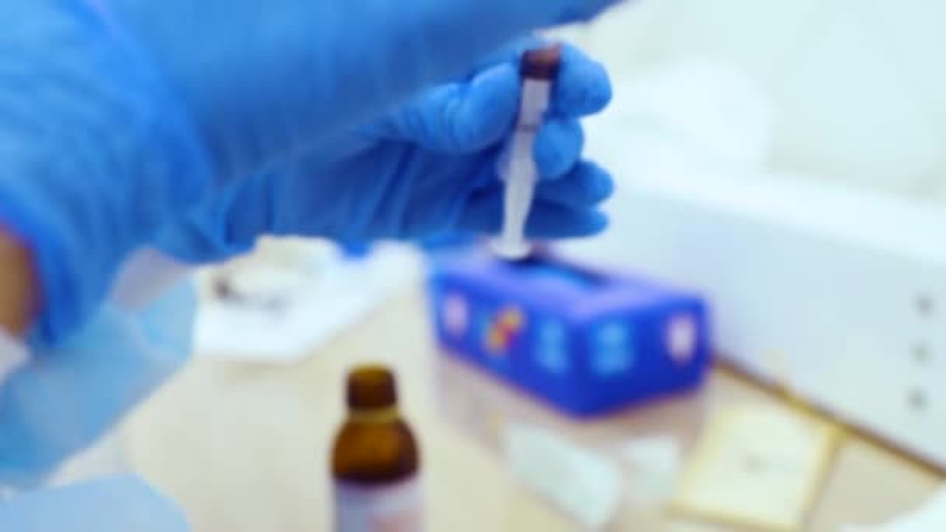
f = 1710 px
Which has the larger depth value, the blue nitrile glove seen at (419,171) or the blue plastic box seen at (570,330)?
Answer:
blue plastic box
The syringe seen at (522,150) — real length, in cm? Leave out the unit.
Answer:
9
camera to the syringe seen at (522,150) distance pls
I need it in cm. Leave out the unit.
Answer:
70
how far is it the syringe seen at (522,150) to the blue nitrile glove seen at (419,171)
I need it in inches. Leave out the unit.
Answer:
3
